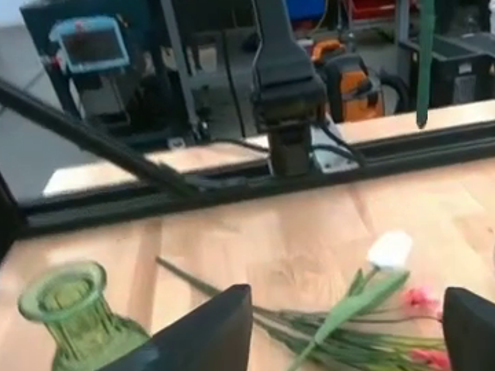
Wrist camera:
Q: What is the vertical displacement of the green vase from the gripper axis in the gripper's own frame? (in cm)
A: It's 8.0 cm down.
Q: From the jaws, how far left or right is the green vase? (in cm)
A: From here, 15.6 cm to the left.
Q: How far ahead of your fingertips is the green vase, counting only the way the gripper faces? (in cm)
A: 13.2 cm in the pointing direction.
